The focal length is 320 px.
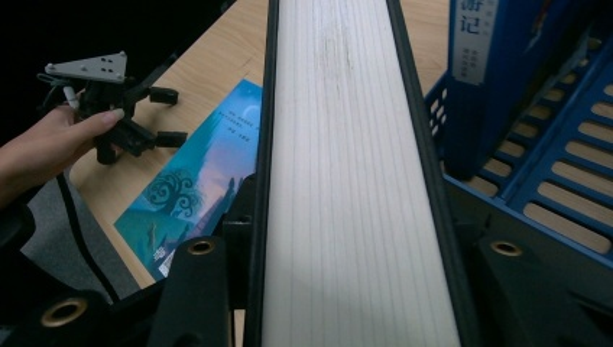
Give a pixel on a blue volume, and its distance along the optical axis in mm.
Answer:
(483,80), 185 mm

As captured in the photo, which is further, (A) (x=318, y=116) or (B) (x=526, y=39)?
(B) (x=526, y=39)

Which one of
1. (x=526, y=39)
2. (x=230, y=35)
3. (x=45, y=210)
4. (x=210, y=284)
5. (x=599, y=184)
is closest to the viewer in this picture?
(x=210, y=284)

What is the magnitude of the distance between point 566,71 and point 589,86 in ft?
0.078

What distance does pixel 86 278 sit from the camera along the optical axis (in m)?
1.208

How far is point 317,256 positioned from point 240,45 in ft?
1.675

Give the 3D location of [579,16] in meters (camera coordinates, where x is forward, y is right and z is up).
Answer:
(0.235, 0.206, 0.118)

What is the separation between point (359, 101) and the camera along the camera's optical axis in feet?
0.286

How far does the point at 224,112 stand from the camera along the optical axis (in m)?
0.393

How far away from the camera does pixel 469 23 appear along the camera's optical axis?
0.532 feet

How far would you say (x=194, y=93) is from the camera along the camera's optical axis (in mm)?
495

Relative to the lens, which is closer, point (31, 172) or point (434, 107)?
point (434, 107)

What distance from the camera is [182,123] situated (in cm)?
47.1

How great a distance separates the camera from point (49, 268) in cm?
130.0

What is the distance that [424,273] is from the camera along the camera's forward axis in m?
0.066

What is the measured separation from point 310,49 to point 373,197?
0.168 ft

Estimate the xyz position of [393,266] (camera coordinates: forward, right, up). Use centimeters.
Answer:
(6.7, 1.9, -2.0)

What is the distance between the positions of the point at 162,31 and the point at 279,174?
1645 millimetres
